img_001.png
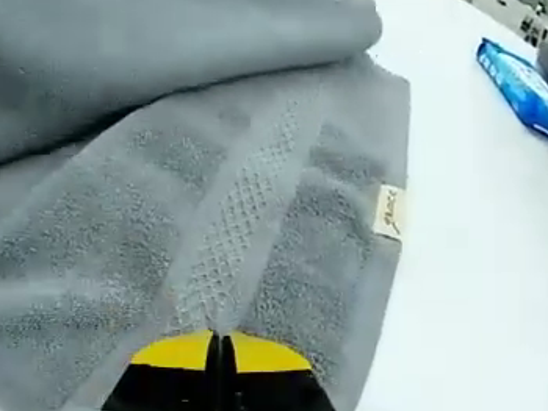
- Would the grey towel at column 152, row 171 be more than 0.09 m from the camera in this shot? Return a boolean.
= true
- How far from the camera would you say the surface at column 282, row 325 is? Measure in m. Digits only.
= 0.119
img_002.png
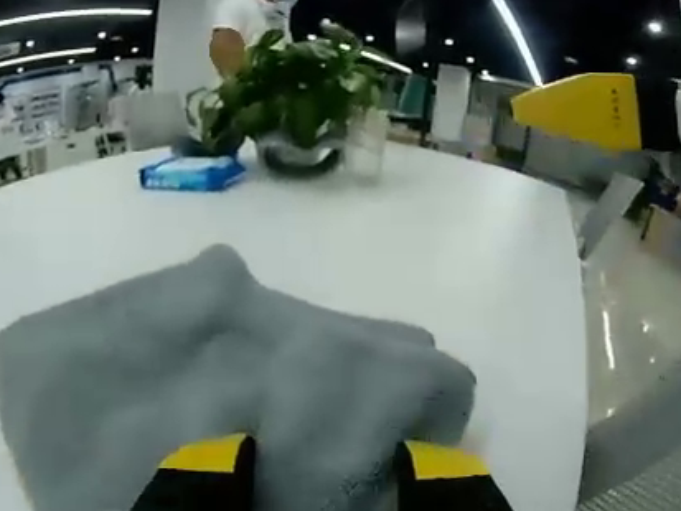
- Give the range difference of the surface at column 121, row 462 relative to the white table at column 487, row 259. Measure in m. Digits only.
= -0.288
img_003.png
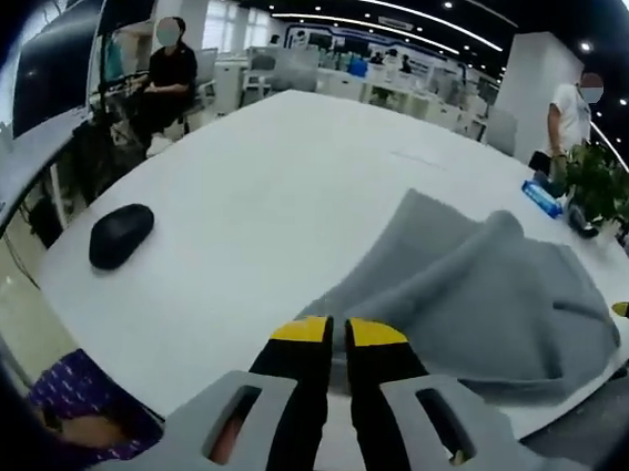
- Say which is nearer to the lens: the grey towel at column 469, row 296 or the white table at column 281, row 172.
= grey towel
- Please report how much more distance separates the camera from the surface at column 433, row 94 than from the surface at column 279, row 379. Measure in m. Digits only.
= 2.508
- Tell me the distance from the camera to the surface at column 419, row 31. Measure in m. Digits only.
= 3.697
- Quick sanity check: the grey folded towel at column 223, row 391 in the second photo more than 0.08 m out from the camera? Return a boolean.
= true
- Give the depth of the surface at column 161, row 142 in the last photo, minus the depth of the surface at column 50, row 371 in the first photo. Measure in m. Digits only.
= 1.119
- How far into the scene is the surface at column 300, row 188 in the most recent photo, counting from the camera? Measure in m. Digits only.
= 0.337
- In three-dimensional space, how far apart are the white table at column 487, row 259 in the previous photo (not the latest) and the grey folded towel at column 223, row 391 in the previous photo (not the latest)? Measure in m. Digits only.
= 0.342
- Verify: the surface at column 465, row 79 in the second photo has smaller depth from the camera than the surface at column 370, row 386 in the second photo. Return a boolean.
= false
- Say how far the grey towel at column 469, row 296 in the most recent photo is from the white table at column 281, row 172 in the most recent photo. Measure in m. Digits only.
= 0.321
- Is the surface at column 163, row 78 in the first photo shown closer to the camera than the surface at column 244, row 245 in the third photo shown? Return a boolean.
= true
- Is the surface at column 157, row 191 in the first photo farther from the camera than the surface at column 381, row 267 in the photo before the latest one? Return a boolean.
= false
